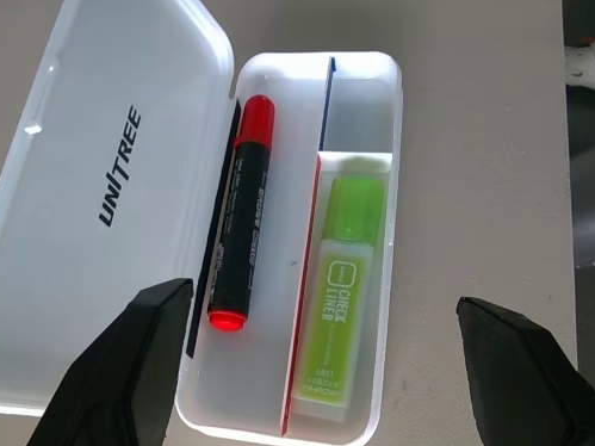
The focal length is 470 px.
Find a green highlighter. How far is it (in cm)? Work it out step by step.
Pixel: (329, 351)
Edge pixels: (317, 417), (358, 178)
Span in the image = sqrt((358 - 317)**2 + (417 - 178)**2) = 242 px
Actual span ~ 11.0 cm
Depth = focal length * actual span / span in the image = 470 * 11.0 / 242 = 21.4 cm
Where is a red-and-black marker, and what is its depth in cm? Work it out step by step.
Pixel: (241, 225)
Edge pixels: (225, 210), (261, 216)
Span in the image = sqrt((261 - 225)**2 + (216 - 210)**2) = 36 px
Actual span ~ 1.7 cm
Depth = focal length * actual span / span in the image = 470 * 1.7 / 36 = 22.2 cm
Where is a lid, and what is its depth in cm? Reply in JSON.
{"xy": [98, 216], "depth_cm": 18.3}
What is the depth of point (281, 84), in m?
0.257
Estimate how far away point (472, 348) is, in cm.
11.0
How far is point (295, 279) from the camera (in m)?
0.224
